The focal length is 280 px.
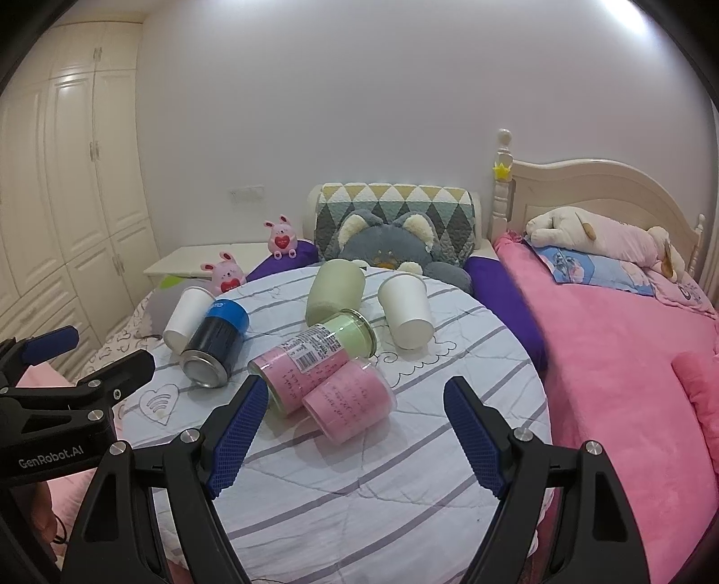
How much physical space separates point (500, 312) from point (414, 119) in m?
0.893

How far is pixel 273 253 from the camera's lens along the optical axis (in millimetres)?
1026

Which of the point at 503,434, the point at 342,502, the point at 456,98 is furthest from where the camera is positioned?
the point at 456,98

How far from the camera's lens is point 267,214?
139.0 cm

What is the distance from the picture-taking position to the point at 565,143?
824 millimetres

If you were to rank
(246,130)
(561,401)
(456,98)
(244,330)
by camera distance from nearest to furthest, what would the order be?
(244,330) < (561,401) < (456,98) < (246,130)

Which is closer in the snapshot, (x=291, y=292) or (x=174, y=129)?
(x=291, y=292)

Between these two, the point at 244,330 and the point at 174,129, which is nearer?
the point at 244,330

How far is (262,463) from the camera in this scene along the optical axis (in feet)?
0.714

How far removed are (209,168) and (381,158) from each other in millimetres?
985

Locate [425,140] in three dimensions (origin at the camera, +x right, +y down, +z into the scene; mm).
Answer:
(309, -729, 1021)

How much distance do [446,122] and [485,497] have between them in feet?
4.146

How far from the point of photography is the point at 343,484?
0.661 ft

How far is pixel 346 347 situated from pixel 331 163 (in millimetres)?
1145

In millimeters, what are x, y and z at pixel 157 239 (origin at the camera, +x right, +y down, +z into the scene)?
(-1479, -516, 1651)

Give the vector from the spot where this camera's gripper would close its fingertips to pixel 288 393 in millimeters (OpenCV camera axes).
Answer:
(-62, 42, 113)

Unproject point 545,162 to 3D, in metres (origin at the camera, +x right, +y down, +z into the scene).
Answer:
(0.869, -0.663, 0.910)

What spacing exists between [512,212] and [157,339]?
1732mm

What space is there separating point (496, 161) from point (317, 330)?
1140mm

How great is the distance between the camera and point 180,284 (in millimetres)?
1138

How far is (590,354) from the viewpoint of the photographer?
19.32 inches

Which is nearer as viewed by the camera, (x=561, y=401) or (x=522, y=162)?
(x=561, y=401)

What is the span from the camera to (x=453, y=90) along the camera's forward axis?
2.802 ft

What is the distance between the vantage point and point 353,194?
3.660 ft

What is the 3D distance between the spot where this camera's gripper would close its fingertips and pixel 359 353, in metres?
0.168

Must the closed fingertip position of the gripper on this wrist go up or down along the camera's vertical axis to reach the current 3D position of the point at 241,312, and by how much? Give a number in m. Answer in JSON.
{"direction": "up", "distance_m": 0.030}

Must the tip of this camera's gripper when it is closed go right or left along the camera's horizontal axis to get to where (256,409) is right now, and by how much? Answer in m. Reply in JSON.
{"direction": "left", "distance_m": 0.040}
